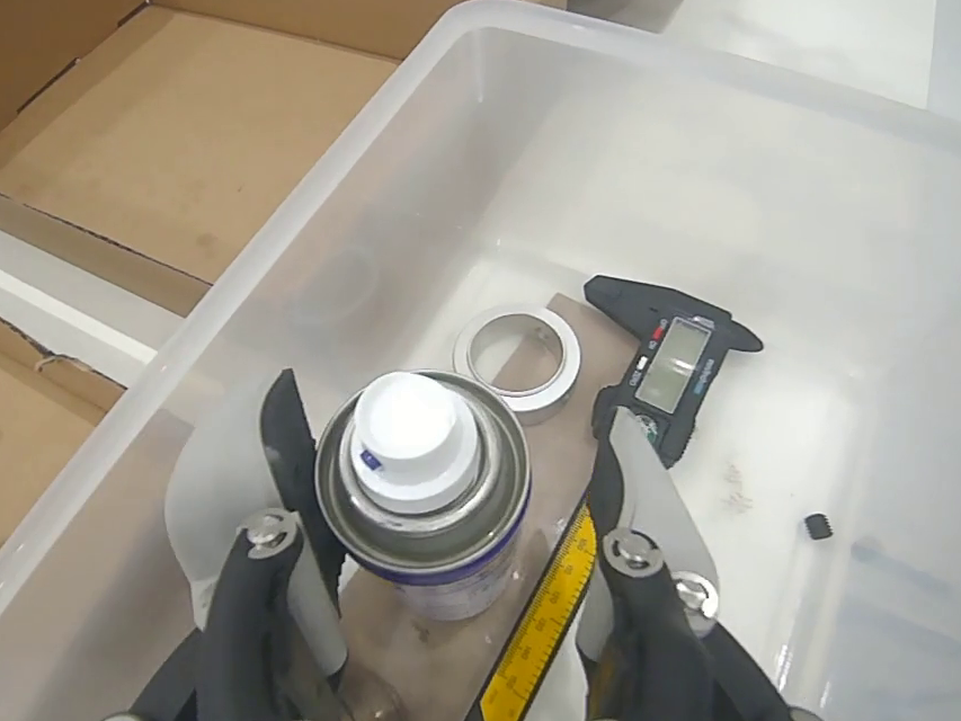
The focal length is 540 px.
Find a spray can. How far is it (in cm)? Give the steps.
Position in the image: (421, 475)
Endpoints: (364, 568), (502, 401)
Size in the image = √((502 − 364)² + (568 − 401)²) = 217 px
Physical size ≈ 4.2 cm
Distance from the camera = focal length × physical size / size in the image = 540 × 4.2 / 217 = 10.5 cm
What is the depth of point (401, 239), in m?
0.187
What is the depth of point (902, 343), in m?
0.191
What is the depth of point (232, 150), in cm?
29.6
